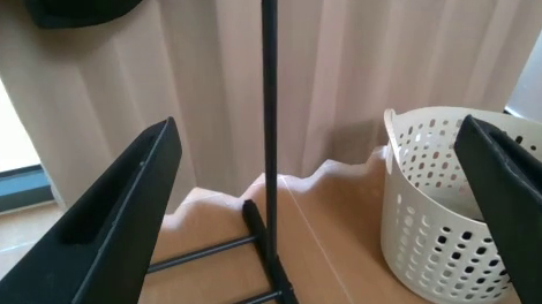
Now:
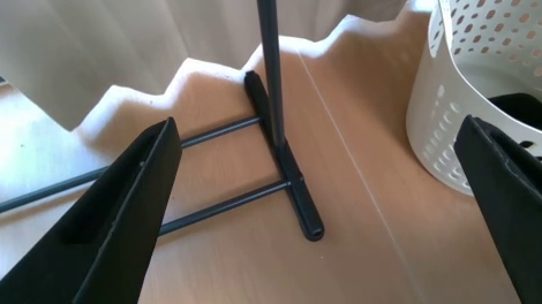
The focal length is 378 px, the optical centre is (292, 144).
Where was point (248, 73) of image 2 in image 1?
[246, 201]
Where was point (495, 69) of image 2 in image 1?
[451, 200]
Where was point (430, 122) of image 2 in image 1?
[396, 230]
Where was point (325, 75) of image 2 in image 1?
[311, 206]
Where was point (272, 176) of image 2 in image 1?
[264, 289]
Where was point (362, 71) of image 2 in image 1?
[341, 203]
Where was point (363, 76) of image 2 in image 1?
[342, 206]
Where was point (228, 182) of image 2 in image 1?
[224, 293]
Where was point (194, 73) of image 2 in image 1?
[199, 201]
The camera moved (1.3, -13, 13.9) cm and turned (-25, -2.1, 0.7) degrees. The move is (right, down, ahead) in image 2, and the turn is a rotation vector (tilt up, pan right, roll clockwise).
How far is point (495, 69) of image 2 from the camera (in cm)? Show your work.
Match in image 1: (451, 200)
Lens distortion: small
With the camera's turn undone = (451, 200) rotated by (25, 2.1, -0.7) degrees = (473, 29)
Parallax in y = 29 - 69 = -40 px
Pixels from centre = 29 - 144 = -115 px
Depth = (focal length × move down - pixels from centre × move ahead) / parallax = (378 × (-13) - (-115) × 13.9) / (-40) = (-4914 - (-1598.5)) / (-40) = -3315.5 / (-40) = 82.9 cm
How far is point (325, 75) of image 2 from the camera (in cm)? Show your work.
Match in image 1: (311, 206)
Lens distortion: small
With the camera's turn undone = (311, 206) rotated by (25, 2.1, -0.7) degrees = (326, 37)
Parallax in y = 37 - 75 = -38 px
Pixels from centre = 37 - 144 = -107 px
Depth = (focal length × move down - pixels from centre × move ahead) / parallax = (378 × (-13) - (-107) × 13.9) / (-38) = (-4914 - (-1487.3)) / (-38) = -3426.7 / (-38) = 90.2 cm
